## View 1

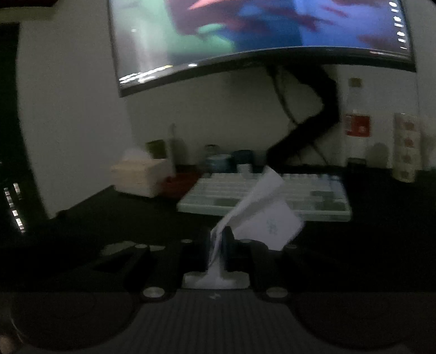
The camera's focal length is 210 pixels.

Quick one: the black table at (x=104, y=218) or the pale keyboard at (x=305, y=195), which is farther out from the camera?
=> the black table
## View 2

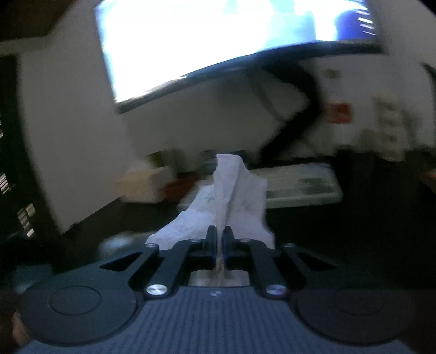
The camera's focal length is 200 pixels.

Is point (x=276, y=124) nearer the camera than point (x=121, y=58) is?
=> no
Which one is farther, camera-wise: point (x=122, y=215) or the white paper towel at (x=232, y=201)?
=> point (x=122, y=215)
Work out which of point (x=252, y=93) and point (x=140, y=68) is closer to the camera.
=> point (x=140, y=68)
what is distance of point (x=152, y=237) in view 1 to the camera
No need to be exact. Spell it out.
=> thirty-two centimetres
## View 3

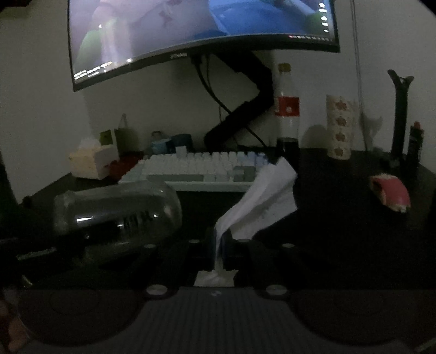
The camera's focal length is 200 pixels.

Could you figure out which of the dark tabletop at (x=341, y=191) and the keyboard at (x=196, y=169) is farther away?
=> the keyboard
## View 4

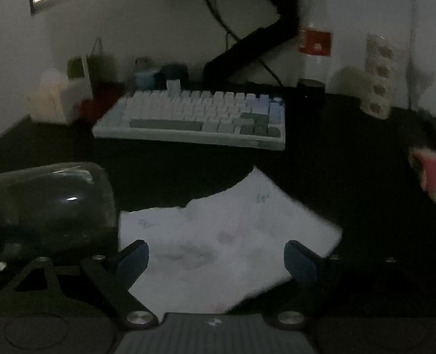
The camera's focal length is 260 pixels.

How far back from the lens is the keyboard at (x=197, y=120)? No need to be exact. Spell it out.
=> thirty-eight centimetres
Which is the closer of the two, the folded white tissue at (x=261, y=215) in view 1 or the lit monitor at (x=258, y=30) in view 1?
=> the folded white tissue
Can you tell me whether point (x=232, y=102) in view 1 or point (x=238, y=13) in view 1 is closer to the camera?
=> point (x=238, y=13) in view 1
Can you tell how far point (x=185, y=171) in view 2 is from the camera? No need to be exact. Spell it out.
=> seventy-five centimetres
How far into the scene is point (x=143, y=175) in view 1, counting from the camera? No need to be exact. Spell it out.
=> forty-five centimetres
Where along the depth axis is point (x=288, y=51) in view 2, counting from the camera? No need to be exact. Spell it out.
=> twenty-eight centimetres
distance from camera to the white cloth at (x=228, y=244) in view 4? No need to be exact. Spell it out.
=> twenty-two centimetres
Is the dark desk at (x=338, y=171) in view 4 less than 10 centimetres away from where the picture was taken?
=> no
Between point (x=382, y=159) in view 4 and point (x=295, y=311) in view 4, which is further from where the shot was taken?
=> point (x=382, y=159) in view 4
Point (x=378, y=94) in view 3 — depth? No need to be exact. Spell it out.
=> forty-three centimetres
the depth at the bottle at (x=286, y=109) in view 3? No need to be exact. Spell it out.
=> forty-one centimetres
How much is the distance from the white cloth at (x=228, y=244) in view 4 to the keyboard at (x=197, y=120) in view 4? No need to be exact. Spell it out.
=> twenty-two centimetres
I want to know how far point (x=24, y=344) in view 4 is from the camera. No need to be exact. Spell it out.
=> four centimetres
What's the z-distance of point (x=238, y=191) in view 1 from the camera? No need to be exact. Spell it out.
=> thirty-nine centimetres
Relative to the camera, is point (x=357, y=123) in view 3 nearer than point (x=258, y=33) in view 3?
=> no
